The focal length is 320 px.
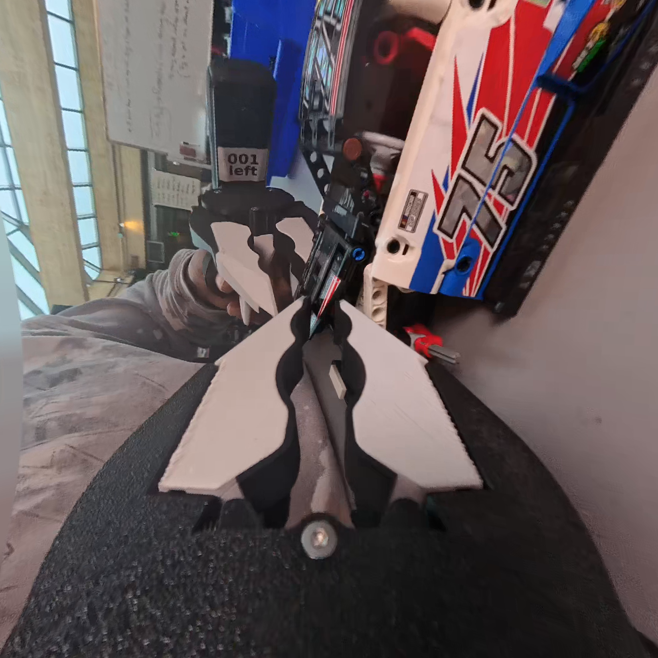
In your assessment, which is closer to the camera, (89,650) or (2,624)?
(89,650)

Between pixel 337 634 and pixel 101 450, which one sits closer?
pixel 337 634

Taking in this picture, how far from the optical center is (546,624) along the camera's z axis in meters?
0.04

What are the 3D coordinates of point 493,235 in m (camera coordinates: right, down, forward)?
(0.054, -0.031, 0.109)

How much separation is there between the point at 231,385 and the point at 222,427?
0.048ft

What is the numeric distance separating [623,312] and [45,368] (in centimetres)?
39.3

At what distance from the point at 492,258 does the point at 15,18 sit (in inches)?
245.97

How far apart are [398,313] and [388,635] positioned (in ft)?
0.37

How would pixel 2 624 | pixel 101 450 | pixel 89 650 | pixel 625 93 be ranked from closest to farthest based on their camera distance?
pixel 89 650, pixel 625 93, pixel 2 624, pixel 101 450

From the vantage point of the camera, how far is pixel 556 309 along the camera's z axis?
0.335ft

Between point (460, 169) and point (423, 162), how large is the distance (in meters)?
0.01

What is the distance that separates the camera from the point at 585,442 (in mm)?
92

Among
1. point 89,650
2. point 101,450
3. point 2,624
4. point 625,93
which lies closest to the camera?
point 89,650

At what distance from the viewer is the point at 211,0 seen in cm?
187.0

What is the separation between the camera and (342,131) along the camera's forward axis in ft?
0.35

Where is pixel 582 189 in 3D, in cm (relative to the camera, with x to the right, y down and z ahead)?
(7.4, -4.1, 9.6)

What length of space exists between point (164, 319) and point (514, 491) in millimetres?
433

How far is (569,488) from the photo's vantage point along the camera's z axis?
0.09 m

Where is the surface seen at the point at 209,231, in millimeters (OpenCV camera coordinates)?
(-81, -66, 216)

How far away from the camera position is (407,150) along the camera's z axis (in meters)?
0.10

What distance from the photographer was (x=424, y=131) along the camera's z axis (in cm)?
9.3

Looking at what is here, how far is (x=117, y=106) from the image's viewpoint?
198.3 centimetres

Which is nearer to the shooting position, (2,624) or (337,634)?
(337,634)
